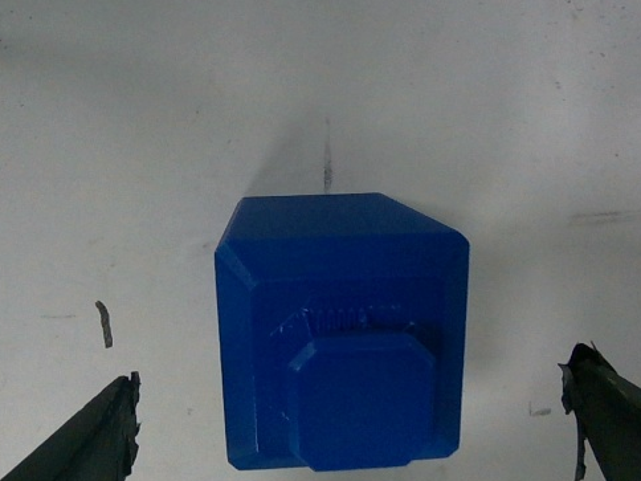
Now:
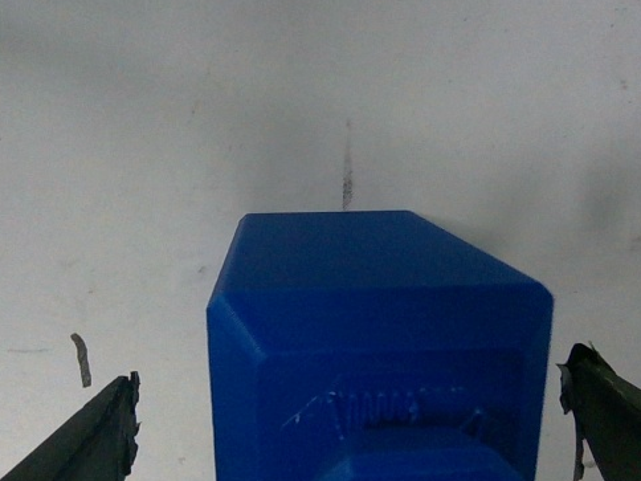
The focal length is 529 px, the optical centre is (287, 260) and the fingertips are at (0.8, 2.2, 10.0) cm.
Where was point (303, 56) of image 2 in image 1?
[288, 64]
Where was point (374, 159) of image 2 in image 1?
[349, 150]
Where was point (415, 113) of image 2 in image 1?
[383, 111]
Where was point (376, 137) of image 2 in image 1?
[351, 131]
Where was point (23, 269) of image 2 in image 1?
[54, 247]
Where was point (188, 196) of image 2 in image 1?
[193, 183]
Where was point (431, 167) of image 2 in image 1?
[398, 156]
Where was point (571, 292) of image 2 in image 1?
[520, 261]
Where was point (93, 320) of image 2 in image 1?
[114, 289]
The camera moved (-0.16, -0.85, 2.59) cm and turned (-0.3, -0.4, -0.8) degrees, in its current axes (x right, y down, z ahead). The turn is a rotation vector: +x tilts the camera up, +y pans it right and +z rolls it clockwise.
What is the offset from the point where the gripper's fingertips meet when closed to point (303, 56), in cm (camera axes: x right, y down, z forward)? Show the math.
Same point in image 1: (288, 64)
Lens distortion: small
With the camera's turn undone = (288, 64) rotated by (0.3, 0.4, 0.8) degrees = (294, 61)
Shift in x = 294 - 303 = -9 px, too small to triangulate
Estimated depth ~ 13.1 cm
Right of the camera = (x - centre x) * depth / focal length = (303 - 287) * 13.1 / 529 = 0.4 cm
Down from the camera = (y - centre y) * depth / focal length = (56 - 260) * 13.1 / 529 = -5.1 cm
From the fingertips = (right, down, depth) - fingertips = (0.4, -5.1, 13.1) - (0.8, 2.2, 10.0) = (-0.4, -7.3, 3.1) cm
Between the fingers? no
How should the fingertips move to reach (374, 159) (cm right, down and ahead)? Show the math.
Same point in image 1: (349, 150)
Lens distortion: small
With the camera's turn undone = (349, 150) rotated by (0.3, 0.4, 0.8) degrees = (354, 148)
Shift in x = 354 - 374 = -20 px
Pixels from centre = 354 - 287 = 67 px
Depth = (focal length * move right - pixels from centre * move ahead) / shift = (529 * (-0.16) - 67 * 2.59) / (-20) = (-84.64 - 173.53) / (-20) = -258.17 / (-20) = 12.9 cm
Right of the camera = (x - centre x) * depth / focal length = (374 - 287) * 12.9 / 529 = 2.1 cm
Down from the camera = (y - centre y) * depth / focal length = (159 - 260) * 12.9 / 529 = -2.5 cm
From the fingertips = (right, down, depth) - fingertips = (2.1, -2.5, 12.9) - (0.8, 2.2, 10.0) = (1.3, -4.7, 2.9) cm
Between the fingers? no
